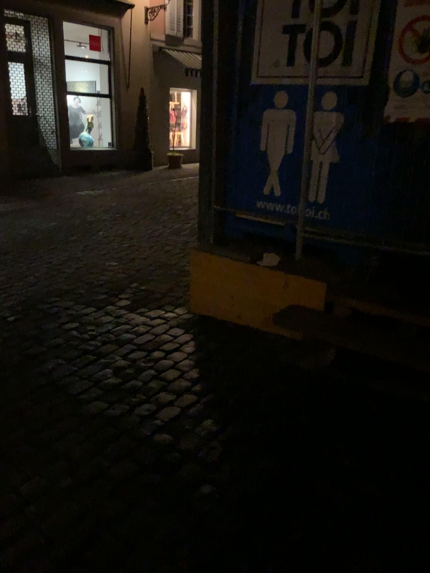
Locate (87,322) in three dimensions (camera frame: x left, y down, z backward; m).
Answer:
(0.94, 0.31, -3.52)

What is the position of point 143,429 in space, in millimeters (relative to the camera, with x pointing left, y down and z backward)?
(338, 714, -2262)

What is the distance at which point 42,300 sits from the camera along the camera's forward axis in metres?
4.00

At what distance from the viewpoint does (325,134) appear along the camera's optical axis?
279 cm

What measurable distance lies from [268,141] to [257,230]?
0.68m

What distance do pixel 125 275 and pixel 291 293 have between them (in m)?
2.01

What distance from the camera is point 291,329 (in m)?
2.76

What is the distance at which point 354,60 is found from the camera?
8.45 ft

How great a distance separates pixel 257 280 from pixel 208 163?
1002 mm

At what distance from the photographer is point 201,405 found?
2436 mm

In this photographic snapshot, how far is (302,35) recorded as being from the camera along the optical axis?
2727 millimetres

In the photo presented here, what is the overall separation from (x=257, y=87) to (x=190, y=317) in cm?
164

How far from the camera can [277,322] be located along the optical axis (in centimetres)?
276

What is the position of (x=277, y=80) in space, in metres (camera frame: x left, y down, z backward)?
(-0.39, -1.21, -2.88)

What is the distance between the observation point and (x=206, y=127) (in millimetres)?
3418

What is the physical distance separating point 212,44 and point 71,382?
2329mm

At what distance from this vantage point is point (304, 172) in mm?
2934
